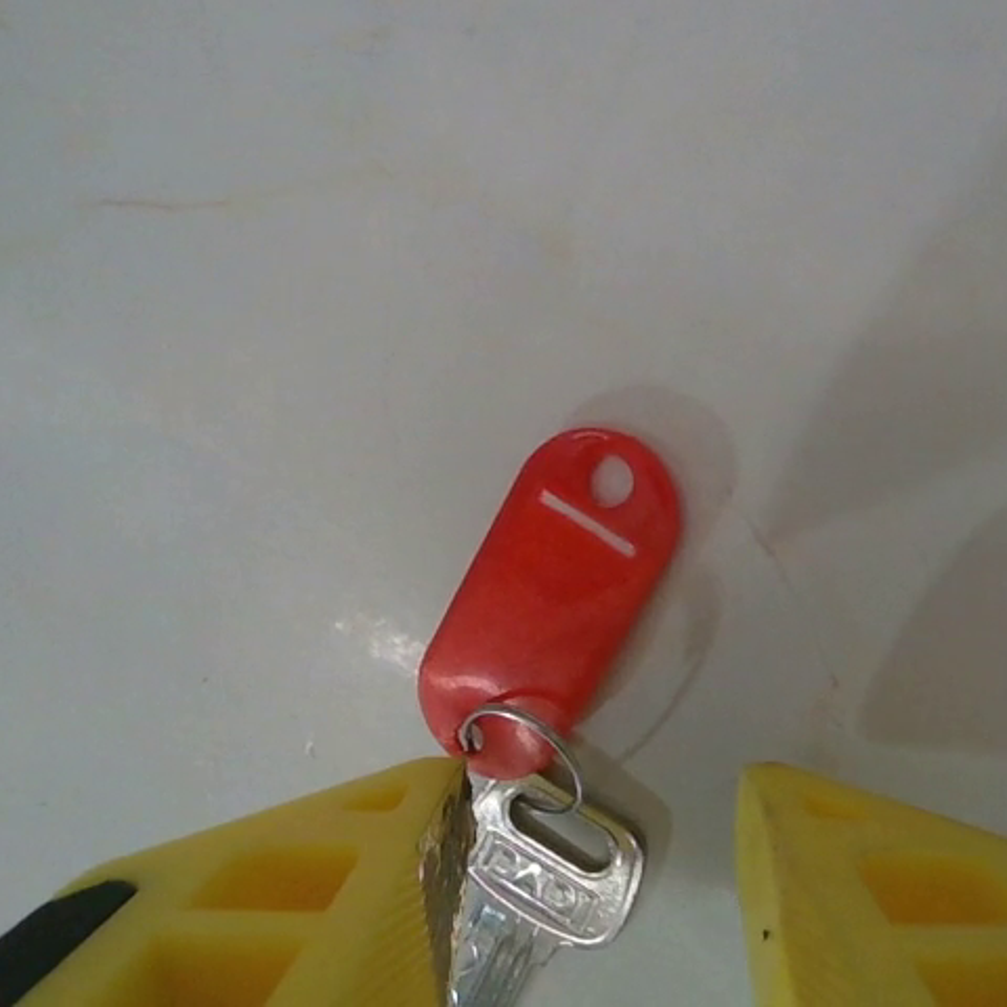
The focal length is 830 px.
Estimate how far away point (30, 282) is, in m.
0.134
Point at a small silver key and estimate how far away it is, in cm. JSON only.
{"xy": [533, 903], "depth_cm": 11.1}
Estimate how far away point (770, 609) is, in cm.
9.9
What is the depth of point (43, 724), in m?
0.141
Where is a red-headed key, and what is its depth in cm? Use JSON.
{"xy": [565, 571], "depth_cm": 10.4}
